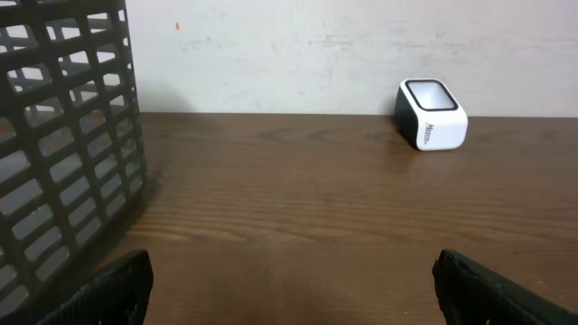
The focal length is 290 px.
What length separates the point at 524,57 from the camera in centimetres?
55.8

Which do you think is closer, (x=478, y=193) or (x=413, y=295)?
(x=413, y=295)

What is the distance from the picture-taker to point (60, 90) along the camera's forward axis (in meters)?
0.21

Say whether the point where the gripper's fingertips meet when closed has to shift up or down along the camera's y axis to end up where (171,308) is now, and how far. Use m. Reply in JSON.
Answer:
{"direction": "down", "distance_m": 0.093}

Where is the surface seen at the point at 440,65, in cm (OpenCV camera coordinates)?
(28.9, -19.0, 56.6)

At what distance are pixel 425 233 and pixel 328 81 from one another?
359 millimetres

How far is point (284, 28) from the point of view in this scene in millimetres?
532

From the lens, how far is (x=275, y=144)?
1.667ft

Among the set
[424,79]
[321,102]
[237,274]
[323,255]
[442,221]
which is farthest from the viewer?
[321,102]

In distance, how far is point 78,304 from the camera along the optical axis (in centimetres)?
6.4

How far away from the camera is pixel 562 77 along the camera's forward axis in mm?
578

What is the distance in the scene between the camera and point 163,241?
1.045ft

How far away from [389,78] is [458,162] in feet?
0.71

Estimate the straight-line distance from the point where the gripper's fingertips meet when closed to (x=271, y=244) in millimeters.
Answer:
231

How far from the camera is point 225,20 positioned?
0.53 meters

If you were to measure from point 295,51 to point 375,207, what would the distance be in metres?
0.34

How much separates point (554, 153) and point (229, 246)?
0.55 metres

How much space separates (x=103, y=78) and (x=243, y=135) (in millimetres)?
290

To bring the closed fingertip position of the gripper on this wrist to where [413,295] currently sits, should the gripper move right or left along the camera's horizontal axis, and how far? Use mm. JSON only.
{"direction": "right", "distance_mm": 113}

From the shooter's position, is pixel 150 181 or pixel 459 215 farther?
pixel 150 181

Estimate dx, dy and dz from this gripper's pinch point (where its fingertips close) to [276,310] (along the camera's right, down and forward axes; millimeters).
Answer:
(-12, 95, 160)

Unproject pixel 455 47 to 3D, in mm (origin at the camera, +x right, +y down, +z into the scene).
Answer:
(309, -219, 548)

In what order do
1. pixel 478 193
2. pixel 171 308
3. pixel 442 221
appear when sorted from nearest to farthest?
1. pixel 171 308
2. pixel 442 221
3. pixel 478 193

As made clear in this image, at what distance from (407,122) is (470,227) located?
22.3cm

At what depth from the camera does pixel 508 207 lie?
37.5cm

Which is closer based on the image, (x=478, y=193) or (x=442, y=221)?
(x=442, y=221)

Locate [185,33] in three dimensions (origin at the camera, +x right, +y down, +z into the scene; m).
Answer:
(-0.196, -0.239, 0.538)
